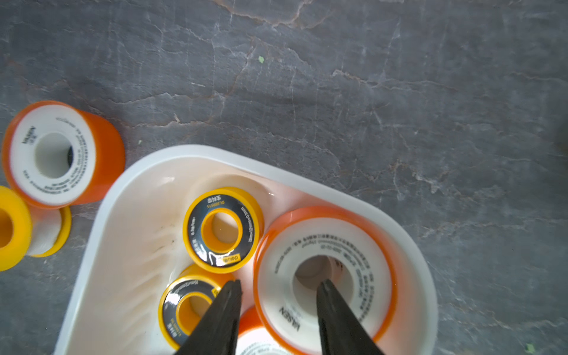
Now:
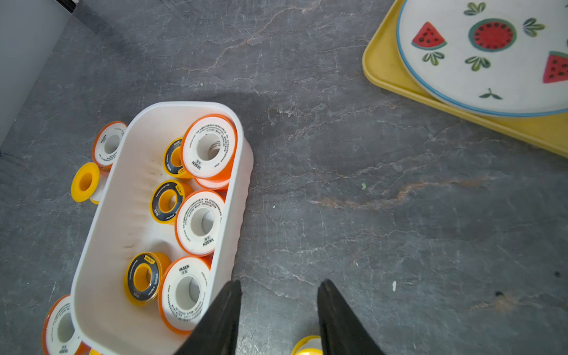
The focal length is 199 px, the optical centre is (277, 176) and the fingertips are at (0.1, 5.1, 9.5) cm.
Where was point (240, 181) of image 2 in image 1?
out of view
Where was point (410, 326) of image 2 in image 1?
out of view
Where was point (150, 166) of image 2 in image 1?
[157, 239]
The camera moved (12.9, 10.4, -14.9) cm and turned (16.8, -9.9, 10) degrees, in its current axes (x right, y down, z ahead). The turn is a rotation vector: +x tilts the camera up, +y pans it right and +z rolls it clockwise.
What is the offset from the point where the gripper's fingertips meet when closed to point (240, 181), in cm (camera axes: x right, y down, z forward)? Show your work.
In image 1: out of view, so can't triangulate
Depth by eye: about 21.1 cm
Right of the camera = (x - centre x) * depth / focal length = (240 - 277) * 21.1 / 199 = -3.9 cm
Down from the camera = (y - centre y) * depth / focal length = (181 - 176) * 21.1 / 199 = 0.5 cm
From the fingertips = (right, down, depth) - fingertips = (-3.9, 0.5, 21.1) - (0.1, 5.1, 9.5) = (-4.0, -4.6, 11.6) cm
If I closed now, would that point be between the fingertips? no
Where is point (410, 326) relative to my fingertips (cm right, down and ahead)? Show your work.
In image 1: out of view, so can't triangulate
Depth by eye: about 18.4 cm
Right of the camera: about 12.3 cm
Down from the camera: about 12.9 cm
From the fingertips = (right, down, depth) - fingertips = (12.3, 12.9, 18.4) - (0.1, 5.1, 9.5) = (12.2, 7.8, 8.9) cm
If I closed now, would that point be between the fingertips? no
